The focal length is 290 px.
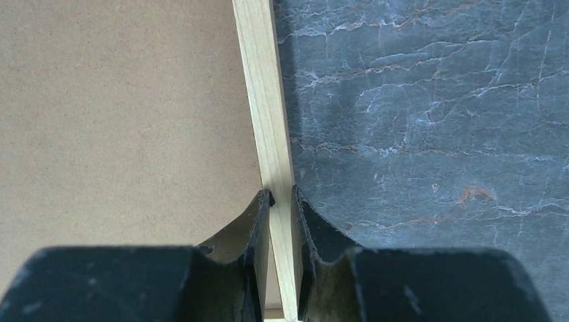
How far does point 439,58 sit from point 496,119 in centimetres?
4.3

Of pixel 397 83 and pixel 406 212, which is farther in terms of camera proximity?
pixel 406 212

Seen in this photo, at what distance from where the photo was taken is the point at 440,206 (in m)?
0.161

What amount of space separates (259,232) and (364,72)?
0.093 m

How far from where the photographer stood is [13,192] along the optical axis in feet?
0.579

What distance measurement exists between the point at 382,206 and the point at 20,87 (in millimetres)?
206

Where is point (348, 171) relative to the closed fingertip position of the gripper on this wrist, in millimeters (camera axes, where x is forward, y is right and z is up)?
(8, 37, 12)

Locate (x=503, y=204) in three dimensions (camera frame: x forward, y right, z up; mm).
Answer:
(157, 121, -23)

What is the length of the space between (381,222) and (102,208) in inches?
6.64

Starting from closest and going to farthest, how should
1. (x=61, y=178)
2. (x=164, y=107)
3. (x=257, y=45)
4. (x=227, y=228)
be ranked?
(x=227, y=228) → (x=257, y=45) → (x=164, y=107) → (x=61, y=178)

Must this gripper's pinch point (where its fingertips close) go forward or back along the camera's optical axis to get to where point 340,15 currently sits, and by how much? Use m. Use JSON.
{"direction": "back", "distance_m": 0.019}

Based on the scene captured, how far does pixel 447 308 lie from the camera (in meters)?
0.029

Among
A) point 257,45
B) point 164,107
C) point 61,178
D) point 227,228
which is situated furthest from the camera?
point 61,178

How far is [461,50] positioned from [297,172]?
0.097m

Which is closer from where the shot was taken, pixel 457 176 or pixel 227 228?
pixel 227 228

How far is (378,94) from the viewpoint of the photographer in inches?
5.58

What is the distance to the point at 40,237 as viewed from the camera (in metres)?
0.189

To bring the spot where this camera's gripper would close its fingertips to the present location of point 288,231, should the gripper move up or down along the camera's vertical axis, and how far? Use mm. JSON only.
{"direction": "down", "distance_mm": 22}

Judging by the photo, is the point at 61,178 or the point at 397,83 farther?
the point at 61,178

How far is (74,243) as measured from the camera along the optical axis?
7.42 inches

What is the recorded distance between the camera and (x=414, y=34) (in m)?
0.131

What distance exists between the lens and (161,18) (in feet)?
0.440

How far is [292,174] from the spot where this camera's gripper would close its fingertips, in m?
0.012

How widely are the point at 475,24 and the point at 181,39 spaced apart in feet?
0.439

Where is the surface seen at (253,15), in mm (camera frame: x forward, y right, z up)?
(124, -13, 63)

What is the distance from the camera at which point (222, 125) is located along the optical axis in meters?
0.151

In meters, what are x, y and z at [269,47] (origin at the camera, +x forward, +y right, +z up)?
(0.129, -0.006, 0.051)
